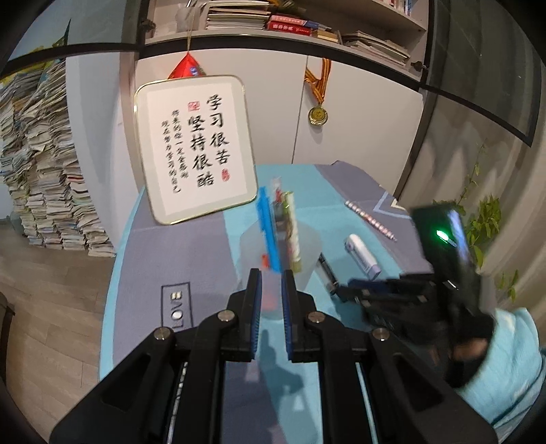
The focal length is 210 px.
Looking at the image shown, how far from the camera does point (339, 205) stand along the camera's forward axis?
40.9 cm

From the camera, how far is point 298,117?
60.8 centimetres

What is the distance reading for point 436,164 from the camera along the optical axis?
693 millimetres

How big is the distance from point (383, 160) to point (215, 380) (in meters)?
0.913

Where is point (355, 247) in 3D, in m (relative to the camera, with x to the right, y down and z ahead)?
(0.123, 0.037, 0.297)

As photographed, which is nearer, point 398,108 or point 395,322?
point 395,322

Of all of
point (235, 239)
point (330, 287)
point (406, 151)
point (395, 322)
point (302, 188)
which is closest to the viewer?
point (395, 322)

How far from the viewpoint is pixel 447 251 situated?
10.4 cm

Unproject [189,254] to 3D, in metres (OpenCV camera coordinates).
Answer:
(-0.120, 0.045, 0.278)

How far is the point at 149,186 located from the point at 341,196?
374 millimetres

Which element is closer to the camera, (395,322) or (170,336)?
(170,336)

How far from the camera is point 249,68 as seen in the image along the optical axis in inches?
18.83

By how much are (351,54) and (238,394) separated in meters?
0.851

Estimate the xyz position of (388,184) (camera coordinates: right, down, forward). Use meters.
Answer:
(0.531, -0.178, 0.857)

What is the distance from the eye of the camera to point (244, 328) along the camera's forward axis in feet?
0.241

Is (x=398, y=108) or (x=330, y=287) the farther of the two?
(x=398, y=108)

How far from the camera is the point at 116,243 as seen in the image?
0.722 meters

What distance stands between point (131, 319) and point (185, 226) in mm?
174

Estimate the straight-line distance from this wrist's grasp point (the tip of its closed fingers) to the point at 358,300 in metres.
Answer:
0.114

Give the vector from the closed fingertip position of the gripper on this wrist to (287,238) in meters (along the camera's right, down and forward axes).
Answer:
(0.014, -0.019, 0.076)

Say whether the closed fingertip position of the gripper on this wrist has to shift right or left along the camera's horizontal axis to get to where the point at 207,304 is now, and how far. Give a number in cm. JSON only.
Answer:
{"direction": "left", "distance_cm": 7.7}

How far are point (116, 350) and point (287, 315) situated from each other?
0.723ft

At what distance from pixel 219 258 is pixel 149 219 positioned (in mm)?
154

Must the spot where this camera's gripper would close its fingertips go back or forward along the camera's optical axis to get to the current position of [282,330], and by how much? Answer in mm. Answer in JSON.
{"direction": "forward", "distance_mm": 81}

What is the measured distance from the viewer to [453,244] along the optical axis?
100 mm

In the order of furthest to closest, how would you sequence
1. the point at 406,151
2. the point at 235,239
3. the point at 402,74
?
the point at 406,151, the point at 402,74, the point at 235,239

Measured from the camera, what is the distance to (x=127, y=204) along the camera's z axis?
2.026ft
